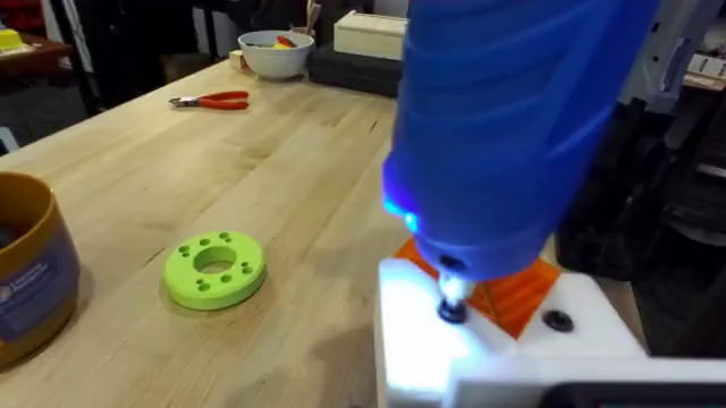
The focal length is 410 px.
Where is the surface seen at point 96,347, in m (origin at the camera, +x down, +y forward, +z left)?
(0.107, 0.319, 0.203)

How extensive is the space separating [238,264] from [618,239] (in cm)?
38.2

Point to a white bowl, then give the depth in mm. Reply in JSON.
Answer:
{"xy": [276, 51], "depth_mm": 787}

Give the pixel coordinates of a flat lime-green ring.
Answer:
[213,269]

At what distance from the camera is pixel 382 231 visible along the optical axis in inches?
17.99

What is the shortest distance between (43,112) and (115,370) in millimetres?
3347

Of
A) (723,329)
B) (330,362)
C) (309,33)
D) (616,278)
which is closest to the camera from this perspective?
(723,329)

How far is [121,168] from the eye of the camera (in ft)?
1.76

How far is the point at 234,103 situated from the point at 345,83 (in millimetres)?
227

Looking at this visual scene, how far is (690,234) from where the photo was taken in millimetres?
1635

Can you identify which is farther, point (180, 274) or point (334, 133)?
point (334, 133)

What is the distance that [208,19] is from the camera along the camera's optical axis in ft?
8.26

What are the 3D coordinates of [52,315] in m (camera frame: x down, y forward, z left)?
(0.081, 0.311, 0.231)

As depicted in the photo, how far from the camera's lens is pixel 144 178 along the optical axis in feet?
1.71

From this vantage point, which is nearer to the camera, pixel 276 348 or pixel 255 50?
pixel 276 348

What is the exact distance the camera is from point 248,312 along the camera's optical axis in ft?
1.16

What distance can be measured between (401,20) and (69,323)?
0.75 meters

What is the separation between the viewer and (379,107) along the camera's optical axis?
2.487ft

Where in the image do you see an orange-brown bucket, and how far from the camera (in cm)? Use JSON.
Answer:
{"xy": [27, 278], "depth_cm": 28.0}

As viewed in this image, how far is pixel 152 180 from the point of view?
518mm
